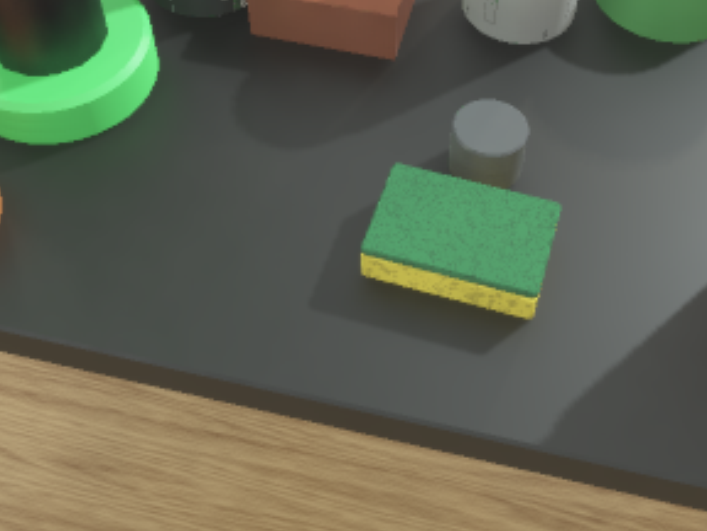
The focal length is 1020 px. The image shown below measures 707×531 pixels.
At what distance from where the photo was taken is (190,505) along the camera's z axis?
1.173m

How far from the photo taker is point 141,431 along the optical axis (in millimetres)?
1224

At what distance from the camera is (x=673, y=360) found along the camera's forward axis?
52.7cm

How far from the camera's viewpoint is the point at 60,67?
0.595 m

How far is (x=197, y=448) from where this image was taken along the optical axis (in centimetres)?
121.1

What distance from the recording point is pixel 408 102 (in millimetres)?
631

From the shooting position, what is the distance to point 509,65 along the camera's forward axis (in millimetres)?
648

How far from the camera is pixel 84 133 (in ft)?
1.997
